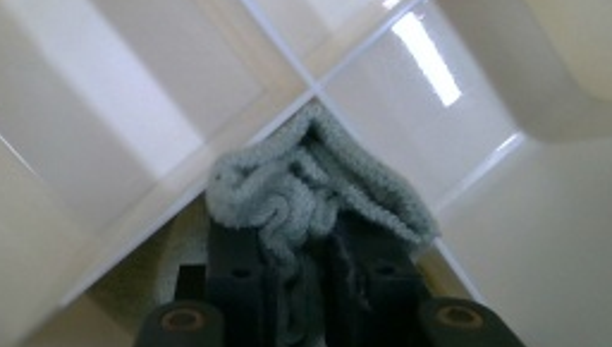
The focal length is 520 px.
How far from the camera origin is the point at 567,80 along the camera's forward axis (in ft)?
0.47

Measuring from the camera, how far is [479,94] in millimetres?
140

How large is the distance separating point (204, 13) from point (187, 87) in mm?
18

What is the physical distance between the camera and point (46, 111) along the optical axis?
119 mm

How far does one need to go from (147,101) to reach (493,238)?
9.4 centimetres

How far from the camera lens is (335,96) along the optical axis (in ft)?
0.43

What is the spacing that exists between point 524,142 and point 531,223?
0.075ft

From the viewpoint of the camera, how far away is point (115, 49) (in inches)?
4.74

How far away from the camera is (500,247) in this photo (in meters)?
0.14

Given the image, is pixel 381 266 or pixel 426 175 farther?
pixel 426 175

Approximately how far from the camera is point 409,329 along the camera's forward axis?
0.08 m

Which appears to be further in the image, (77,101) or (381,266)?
(77,101)

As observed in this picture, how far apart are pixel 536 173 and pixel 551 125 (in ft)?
0.04

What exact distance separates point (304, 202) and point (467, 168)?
0.217 feet

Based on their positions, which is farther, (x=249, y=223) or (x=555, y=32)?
(x=555, y=32)

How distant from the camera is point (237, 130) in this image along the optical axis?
0.400ft

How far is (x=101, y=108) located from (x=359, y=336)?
0.08 metres

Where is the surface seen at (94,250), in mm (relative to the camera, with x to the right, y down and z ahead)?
(-51, 18, 119)

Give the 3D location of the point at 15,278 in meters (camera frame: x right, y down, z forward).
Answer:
(-0.055, 0.020, 0.092)

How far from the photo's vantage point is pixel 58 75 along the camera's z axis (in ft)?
0.39

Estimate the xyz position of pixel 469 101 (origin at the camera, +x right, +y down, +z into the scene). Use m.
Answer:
(0.041, -0.018, 0.139)
